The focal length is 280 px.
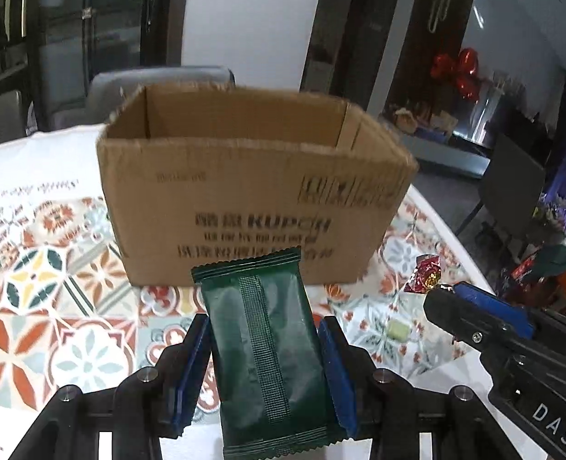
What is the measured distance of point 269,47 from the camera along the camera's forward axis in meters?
1.129

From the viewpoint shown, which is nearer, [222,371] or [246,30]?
[222,371]

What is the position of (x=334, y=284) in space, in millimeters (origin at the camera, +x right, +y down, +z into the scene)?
(54, 57, 290)

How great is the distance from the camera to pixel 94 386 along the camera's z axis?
0.160 meters

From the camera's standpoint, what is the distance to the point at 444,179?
8.280ft

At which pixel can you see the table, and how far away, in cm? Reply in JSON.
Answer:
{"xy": [52, 260], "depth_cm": 23.5}

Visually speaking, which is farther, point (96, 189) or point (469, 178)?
point (469, 178)

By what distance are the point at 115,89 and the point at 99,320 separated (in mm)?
568

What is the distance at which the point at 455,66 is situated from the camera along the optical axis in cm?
192.3

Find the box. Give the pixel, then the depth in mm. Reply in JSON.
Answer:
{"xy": [250, 196], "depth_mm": 187}

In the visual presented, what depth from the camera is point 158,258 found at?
0.704ft

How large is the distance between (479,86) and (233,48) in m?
2.546

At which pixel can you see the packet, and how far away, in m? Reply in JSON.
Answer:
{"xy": [268, 352], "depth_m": 0.107}

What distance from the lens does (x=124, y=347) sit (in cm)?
19.3

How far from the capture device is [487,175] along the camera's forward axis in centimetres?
123.3

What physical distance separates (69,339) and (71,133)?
50.4 cm

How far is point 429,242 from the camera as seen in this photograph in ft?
1.270

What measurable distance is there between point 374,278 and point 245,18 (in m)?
1.255

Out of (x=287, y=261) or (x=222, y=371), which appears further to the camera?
(x=287, y=261)

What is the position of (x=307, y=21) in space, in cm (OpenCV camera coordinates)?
(13.3, -99.3, 107.2)
